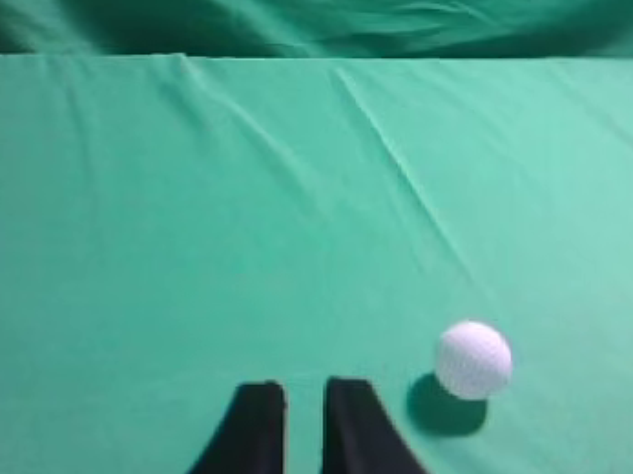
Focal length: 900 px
At a 0.88 inches opening, is the ball too wide for the gripper fingers? Answer in JSON. -> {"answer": true}
Would moving the ball left or right bring it to the horizontal centre of the image? Answer in JSON. -> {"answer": "left"}
